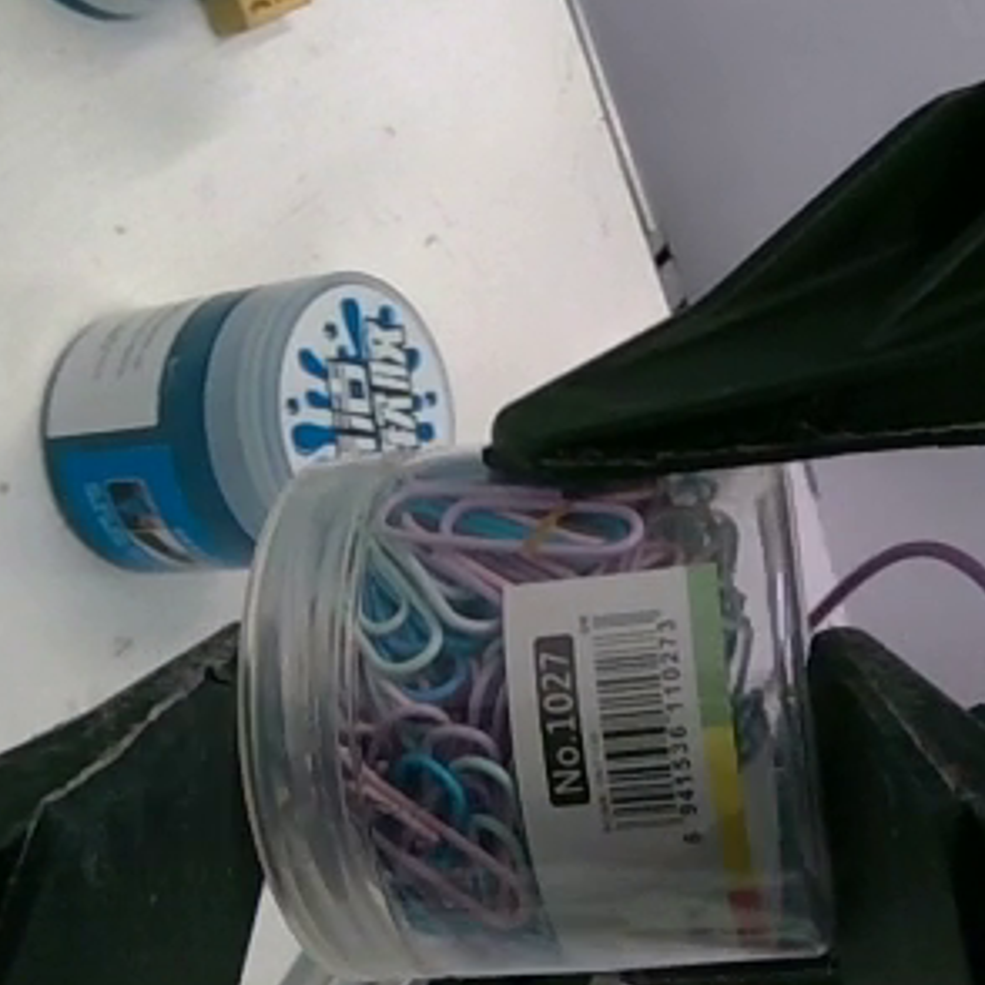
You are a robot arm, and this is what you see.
Would a 5 inches slot accommodate the paper-clip jar at (524,701) widthwise? Answer yes or no.
Yes.

What is the depth value of the paper-clip jar at (524,701)?
4.8 inches.

